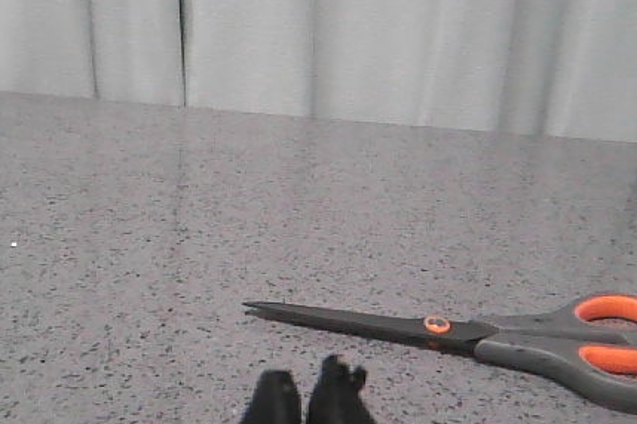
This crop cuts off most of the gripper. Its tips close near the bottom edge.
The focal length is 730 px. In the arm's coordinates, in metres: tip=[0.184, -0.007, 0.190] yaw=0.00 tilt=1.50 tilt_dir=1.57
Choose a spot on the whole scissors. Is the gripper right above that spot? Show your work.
Whole scissors: pixel (529, 343)
Spot straight below the gripper: below the picture
Gap right in the picture: about 0.098 m
Gap up in the picture: about 0.153 m
Picture right, in the arm's axes = (cos(yaw), sin(yaw)) = (cos(0.00), sin(0.00)) = (1.000, 0.000)
Picture up, in the arm's axes = (-sin(yaw), cos(yaw)) = (0.000, 1.000)
Move = gap right * picture right + gap up * picture up = 0.098 * (1.000, 0.000) + 0.153 * (0.000, 1.000) = (0.098, 0.153) m
New position = tip + move = (0.184, -0.007) + (0.098, 0.153) = (0.282, 0.146) m
Length of the move = sqrt(0.098^2 + 0.153^2) = 0.182 m
Lined up (within 0.02 m)? 0.182 >= 0.02, so no
